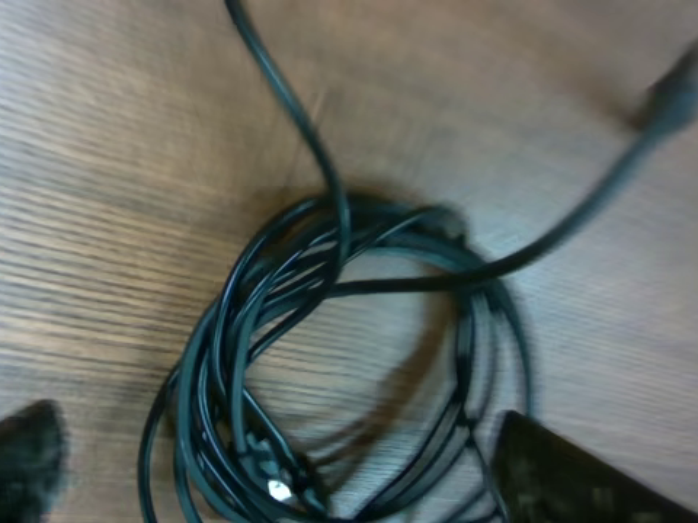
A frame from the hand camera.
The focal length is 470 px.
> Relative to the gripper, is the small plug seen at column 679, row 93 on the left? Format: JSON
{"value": false}
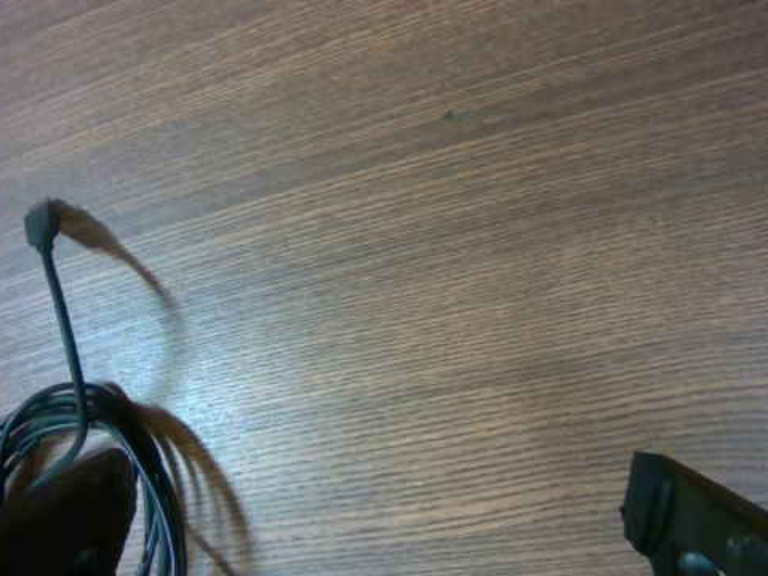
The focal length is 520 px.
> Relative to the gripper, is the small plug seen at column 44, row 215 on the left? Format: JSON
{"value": true}
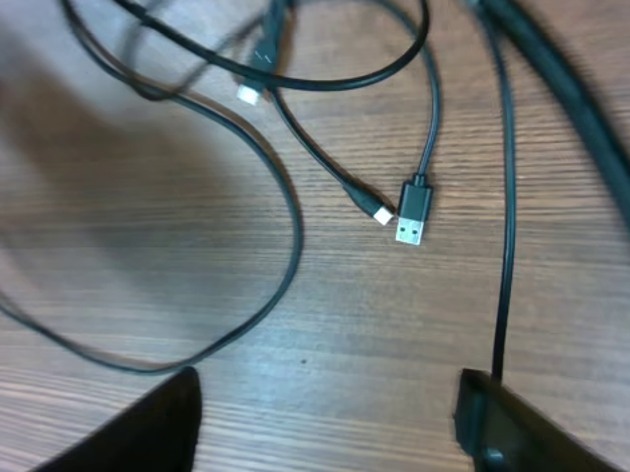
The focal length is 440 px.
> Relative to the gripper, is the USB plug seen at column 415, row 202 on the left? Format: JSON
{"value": false}
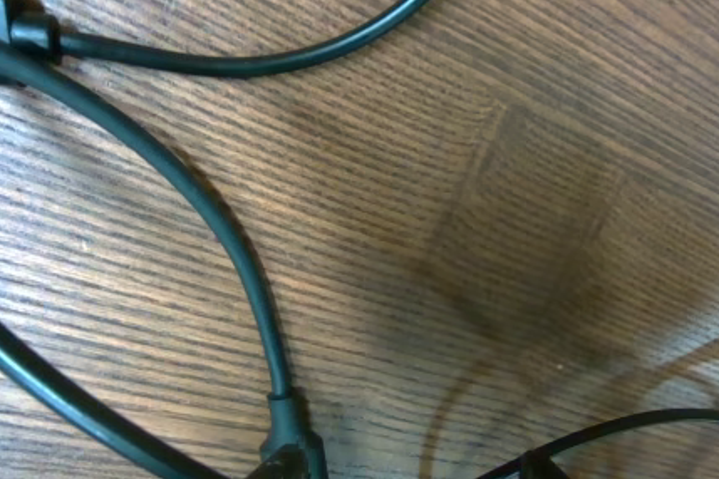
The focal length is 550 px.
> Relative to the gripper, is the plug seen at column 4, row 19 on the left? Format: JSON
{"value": true}
